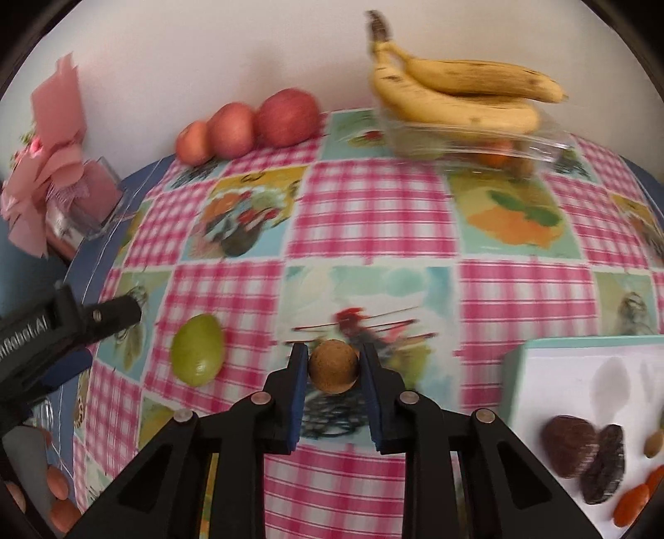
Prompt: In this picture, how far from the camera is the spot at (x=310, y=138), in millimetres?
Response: 275 mm

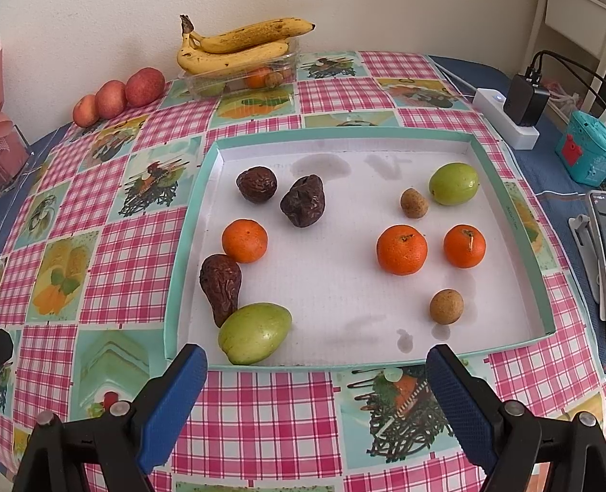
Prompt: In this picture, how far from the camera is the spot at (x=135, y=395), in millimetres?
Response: 188 mm

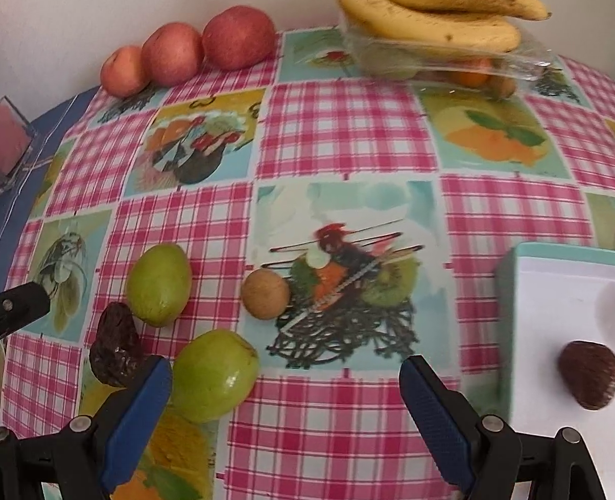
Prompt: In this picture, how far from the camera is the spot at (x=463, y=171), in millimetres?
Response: 188 mm

